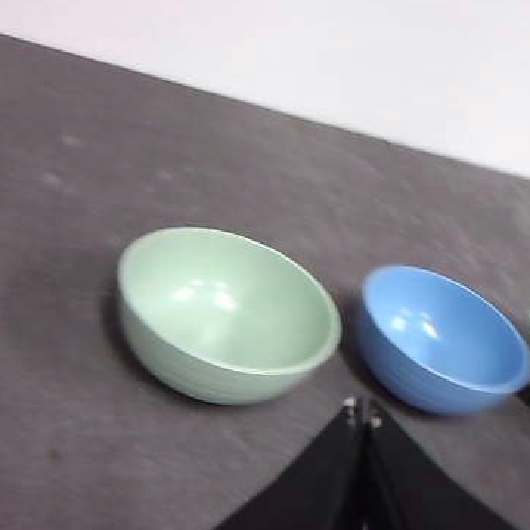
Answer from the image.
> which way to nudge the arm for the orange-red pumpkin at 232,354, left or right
I can't see the orange-red pumpkin here.
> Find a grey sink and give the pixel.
No grey sink in view, so I can't say.
> Is the blue ridged bowl at 445,338 sitting left or right of the fingertips?
Right.
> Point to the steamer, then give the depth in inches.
I can't spot any steamer.
> At which pixel can you see the pale green bowl, and how far away, in inches?
226,310, 18 inches
